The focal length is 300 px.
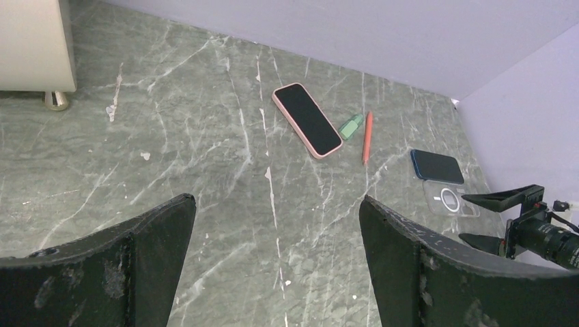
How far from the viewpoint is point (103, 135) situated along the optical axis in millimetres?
382

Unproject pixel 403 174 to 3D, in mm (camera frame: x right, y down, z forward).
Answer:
(238, 20, 613)

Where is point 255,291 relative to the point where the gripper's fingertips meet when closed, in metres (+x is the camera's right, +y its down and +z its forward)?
(-0.038, 0.147, 0.234)

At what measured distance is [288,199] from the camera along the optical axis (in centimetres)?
46.5

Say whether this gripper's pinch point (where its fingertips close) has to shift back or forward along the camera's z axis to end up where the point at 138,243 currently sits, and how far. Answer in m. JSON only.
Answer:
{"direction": "back", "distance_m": 0.056}

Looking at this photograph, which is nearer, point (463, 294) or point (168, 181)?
point (463, 294)

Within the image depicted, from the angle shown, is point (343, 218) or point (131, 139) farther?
point (343, 218)

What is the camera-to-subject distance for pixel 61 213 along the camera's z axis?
32.7 centimetres

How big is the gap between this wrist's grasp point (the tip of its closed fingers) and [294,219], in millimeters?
313

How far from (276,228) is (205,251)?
0.108 metres

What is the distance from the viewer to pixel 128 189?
368mm

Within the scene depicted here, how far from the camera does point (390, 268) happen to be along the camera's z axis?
10.3 centimetres

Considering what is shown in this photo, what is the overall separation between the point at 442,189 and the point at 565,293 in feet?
2.220

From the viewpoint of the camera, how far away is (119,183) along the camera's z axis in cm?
36.6

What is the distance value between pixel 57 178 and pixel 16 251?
0.084 meters

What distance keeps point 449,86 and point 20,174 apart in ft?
3.016

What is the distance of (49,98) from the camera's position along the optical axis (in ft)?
1.157

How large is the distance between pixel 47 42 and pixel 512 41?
0.868 m

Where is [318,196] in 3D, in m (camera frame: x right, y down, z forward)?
(0.050, 0.052, 0.493)

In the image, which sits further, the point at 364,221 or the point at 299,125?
the point at 299,125

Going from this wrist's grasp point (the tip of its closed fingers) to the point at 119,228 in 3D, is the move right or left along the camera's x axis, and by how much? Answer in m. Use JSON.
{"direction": "left", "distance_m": 0.051}

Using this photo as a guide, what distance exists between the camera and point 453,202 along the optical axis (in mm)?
647

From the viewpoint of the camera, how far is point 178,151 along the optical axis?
41.8cm

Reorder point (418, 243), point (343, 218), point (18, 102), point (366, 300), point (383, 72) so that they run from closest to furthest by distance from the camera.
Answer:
point (418, 243)
point (18, 102)
point (366, 300)
point (343, 218)
point (383, 72)

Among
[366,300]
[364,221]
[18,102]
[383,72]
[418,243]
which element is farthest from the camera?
[383,72]

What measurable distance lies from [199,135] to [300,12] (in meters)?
0.302

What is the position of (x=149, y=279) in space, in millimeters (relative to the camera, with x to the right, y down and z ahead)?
(-48, 40, 102)
